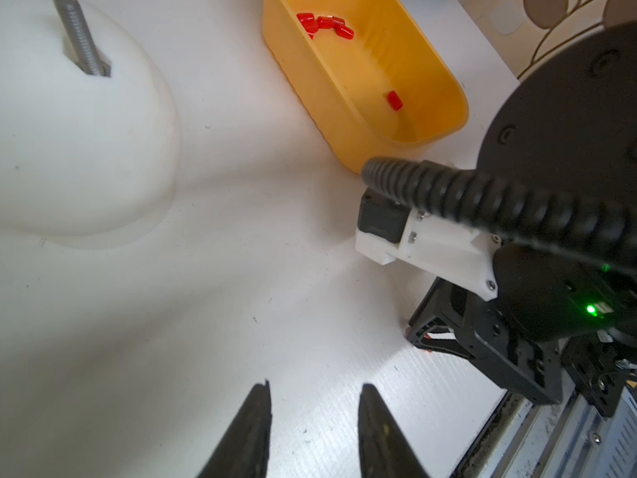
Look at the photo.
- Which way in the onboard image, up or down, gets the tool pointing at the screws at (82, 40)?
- up
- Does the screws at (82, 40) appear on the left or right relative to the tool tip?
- left
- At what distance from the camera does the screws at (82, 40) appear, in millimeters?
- 110 millimetres
